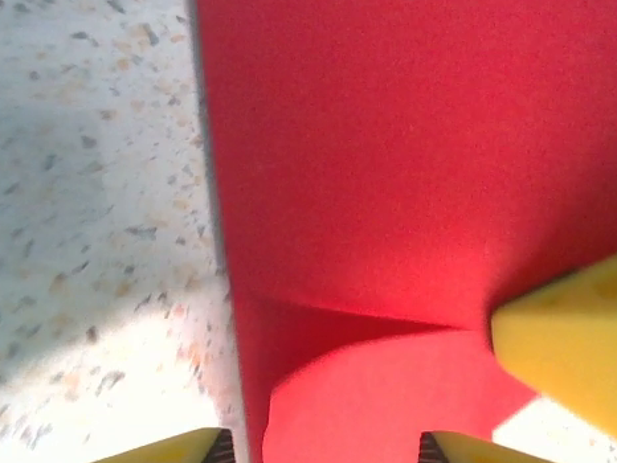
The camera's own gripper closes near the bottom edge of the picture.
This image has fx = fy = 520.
<question>How far forward is the sheet near (425, 147), measured from the fingertips along where the gripper points? Reply in plain English.</question>
<answer>Counting only the direction the gripper points, the sheet near (425, 147) is ahead of the jaw tips by 5.6 cm.</answer>
<question>how far to strafe and how far to raise or lower to aim at the sheet near (425, 147)
Reply in plain English.</question>
<answer>Lining up the fingers on the sheet near (425, 147) means moving them 2.3 cm to the right and 4.2 cm up.</answer>
